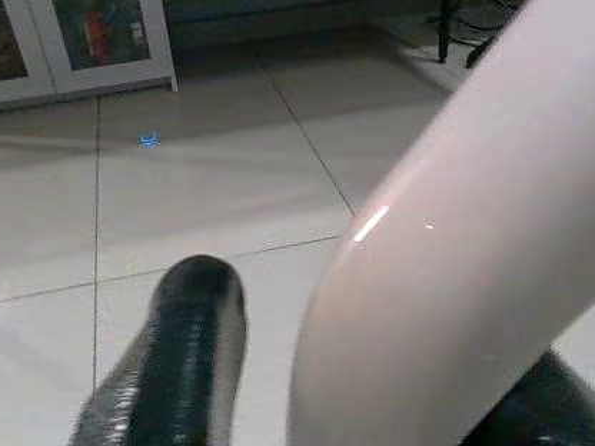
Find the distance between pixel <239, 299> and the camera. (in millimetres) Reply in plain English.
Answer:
The scene depth at pixel <239, 299> is 96 mm.
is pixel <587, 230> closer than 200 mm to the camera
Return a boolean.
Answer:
true
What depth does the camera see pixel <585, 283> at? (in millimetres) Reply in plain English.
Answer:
The estimated depth of pixel <585, 283> from the camera is 78 mm.
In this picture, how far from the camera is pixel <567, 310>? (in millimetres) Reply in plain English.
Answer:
In this image, the depth of pixel <567, 310> is roughly 78 mm.
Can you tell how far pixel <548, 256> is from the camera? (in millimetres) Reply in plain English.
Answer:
From the viewpoint of this photo, pixel <548, 256> is 75 mm away.
